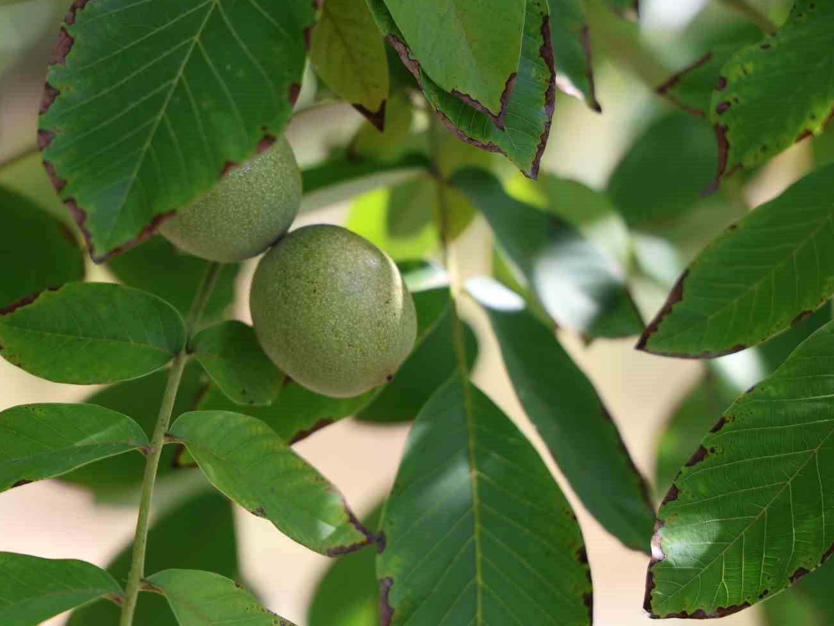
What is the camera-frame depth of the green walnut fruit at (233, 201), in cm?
95.3
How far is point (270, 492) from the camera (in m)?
0.911
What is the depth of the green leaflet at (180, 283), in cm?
106.8
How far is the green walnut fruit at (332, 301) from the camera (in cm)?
94.9
